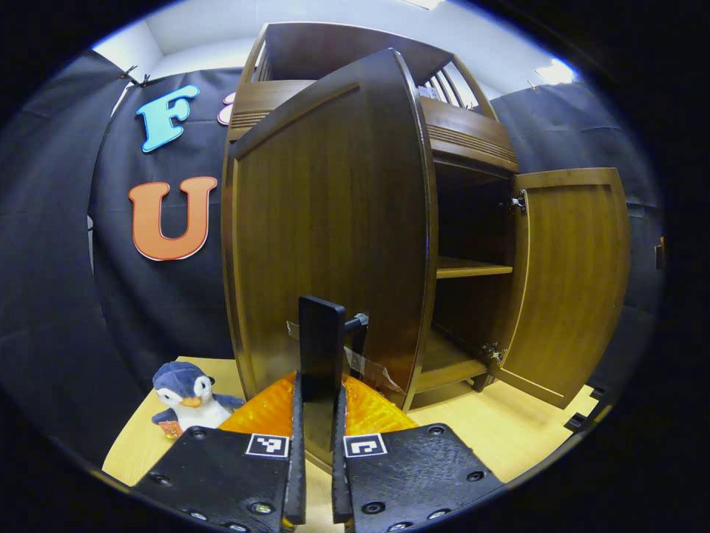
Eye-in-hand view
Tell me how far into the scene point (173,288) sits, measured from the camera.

575 millimetres

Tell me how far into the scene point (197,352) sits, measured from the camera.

624 millimetres

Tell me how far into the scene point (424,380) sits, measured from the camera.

451 millimetres

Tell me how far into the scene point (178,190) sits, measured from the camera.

553 millimetres

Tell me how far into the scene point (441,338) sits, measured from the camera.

664 millimetres

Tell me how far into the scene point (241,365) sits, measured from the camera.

316 millimetres

